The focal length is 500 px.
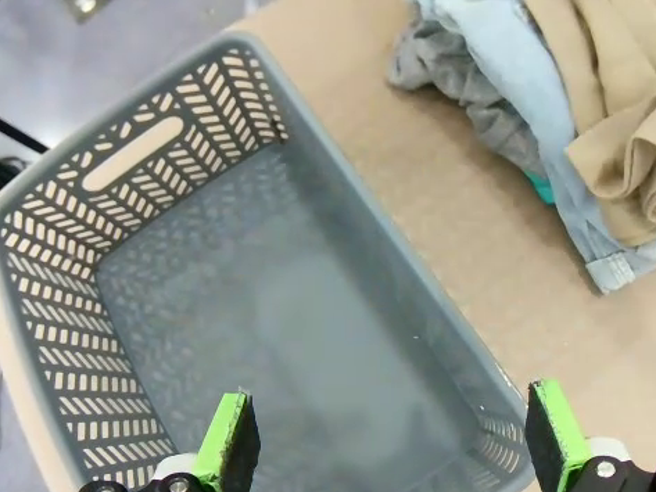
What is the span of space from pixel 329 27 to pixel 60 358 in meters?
0.350

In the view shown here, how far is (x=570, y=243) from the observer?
0.340m

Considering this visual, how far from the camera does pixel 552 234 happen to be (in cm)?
34.5

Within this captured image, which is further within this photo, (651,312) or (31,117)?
(31,117)

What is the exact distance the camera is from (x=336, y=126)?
399 mm

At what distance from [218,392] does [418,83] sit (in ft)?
0.916

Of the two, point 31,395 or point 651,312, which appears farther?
point 31,395

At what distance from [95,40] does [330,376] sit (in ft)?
5.893

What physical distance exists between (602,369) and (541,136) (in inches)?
6.72

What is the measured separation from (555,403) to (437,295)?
11.7 centimetres

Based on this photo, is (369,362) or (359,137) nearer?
(369,362)

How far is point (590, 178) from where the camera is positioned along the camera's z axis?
26.1 cm

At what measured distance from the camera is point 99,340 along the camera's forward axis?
345mm

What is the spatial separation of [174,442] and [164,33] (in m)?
1.582

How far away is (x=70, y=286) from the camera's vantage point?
0.349 m

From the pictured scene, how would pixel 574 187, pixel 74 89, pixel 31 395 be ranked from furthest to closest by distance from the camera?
pixel 74 89 → pixel 31 395 → pixel 574 187

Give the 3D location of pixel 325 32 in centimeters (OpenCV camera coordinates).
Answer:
(-0.5, -19.3, 42.8)

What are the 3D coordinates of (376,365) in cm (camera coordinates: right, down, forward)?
(3.3, 8.2, 34.0)

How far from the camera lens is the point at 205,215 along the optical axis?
15.39 inches

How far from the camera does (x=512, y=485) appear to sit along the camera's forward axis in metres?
0.196

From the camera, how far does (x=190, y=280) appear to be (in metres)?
0.380

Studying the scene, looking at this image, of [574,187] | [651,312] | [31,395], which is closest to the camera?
[574,187]

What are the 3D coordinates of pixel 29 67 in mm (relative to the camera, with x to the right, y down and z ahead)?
(-1221, -706, 1700)
